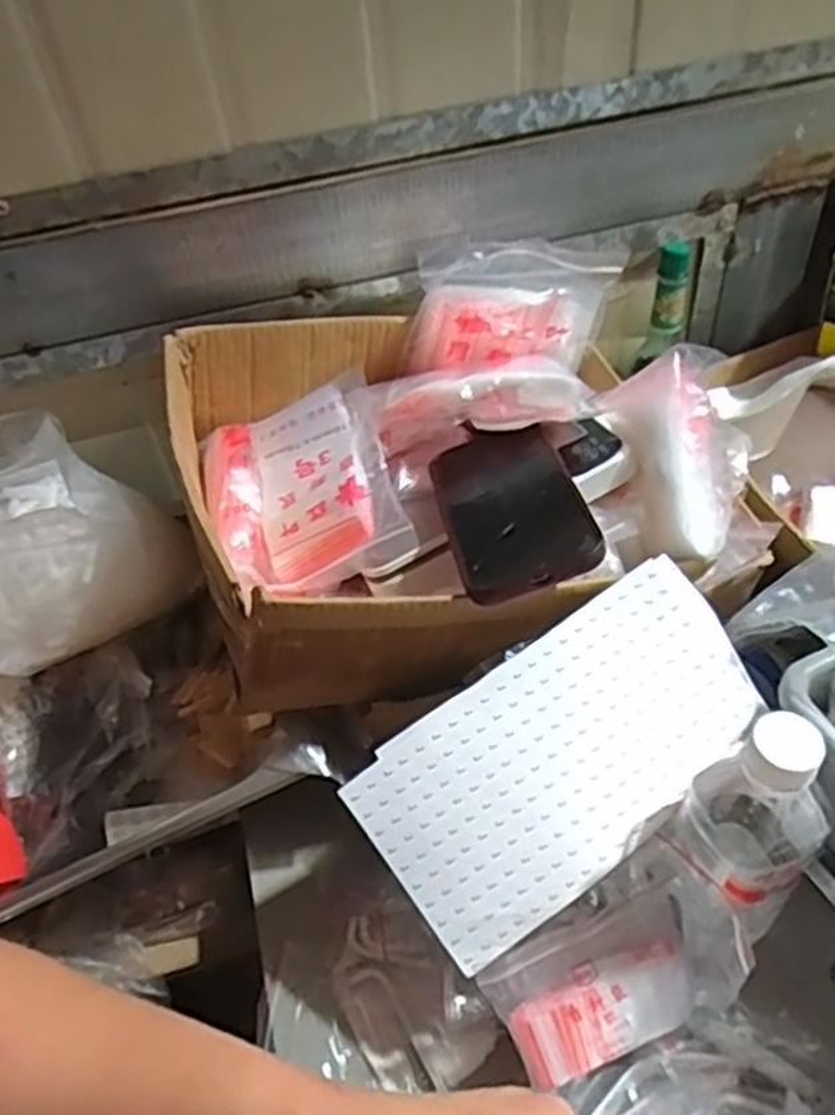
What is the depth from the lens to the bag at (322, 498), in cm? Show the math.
Edge pixels: (273, 413), (337, 587)
Actual size across the line of sight ≈ 13.0 cm
Apparent size = √((337 − 273)² + (587 − 413)²) = 185 px
Focal length ≈ 860 px
Distance from the camera = focal length × actual size ÷ apparent size = 860 × 13.0 ÷ 185 = 60.4 cm
